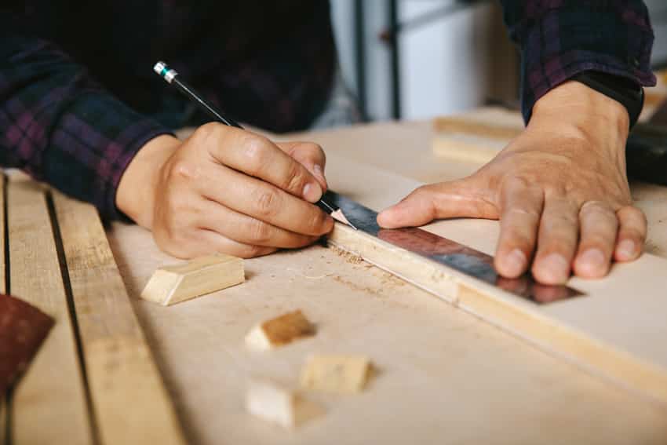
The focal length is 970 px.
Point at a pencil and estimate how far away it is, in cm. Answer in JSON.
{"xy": [211, 108], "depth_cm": 63.5}
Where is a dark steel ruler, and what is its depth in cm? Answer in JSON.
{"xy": [449, 254], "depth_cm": 53.9}
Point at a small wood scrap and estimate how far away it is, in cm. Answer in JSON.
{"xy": [194, 279], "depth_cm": 53.2}
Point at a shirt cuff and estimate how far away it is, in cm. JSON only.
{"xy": [584, 49], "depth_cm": 66.4}
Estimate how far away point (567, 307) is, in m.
0.473
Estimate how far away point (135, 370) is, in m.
0.445
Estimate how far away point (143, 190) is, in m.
0.649
